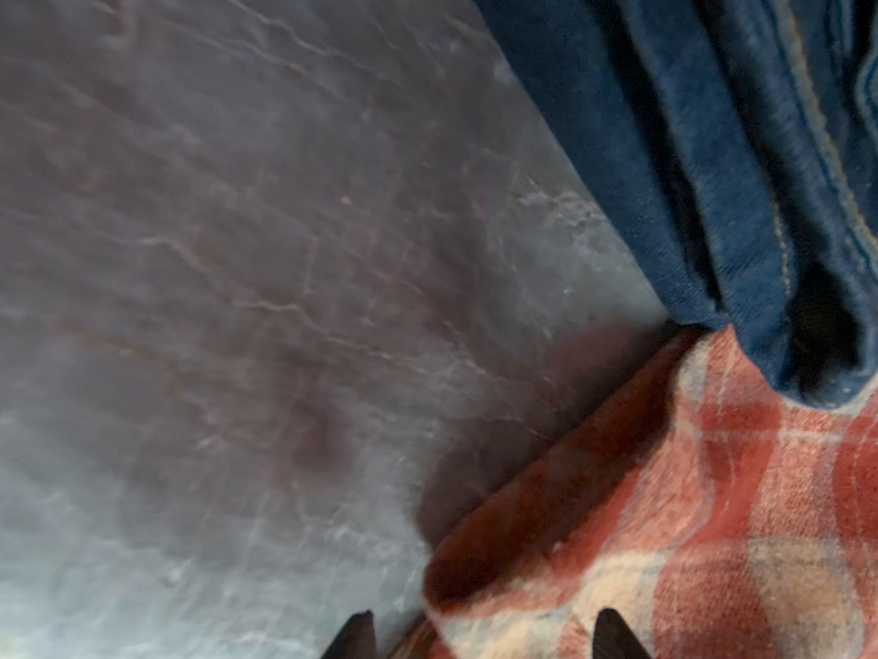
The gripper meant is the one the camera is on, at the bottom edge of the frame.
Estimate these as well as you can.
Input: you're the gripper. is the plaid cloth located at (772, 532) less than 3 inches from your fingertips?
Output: No
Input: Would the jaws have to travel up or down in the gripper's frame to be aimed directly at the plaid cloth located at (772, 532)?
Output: Down
